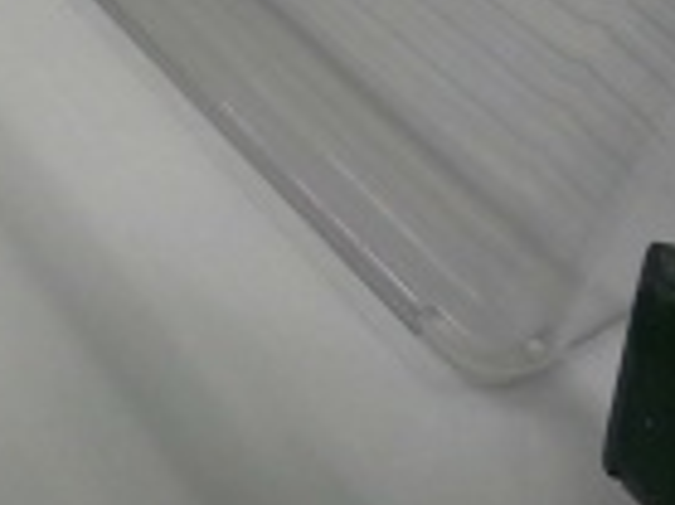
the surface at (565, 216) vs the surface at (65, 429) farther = the surface at (565, 216)
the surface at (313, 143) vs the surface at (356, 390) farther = the surface at (313, 143)
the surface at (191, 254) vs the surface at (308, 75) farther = the surface at (308, 75)
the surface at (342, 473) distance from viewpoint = 12.9 cm
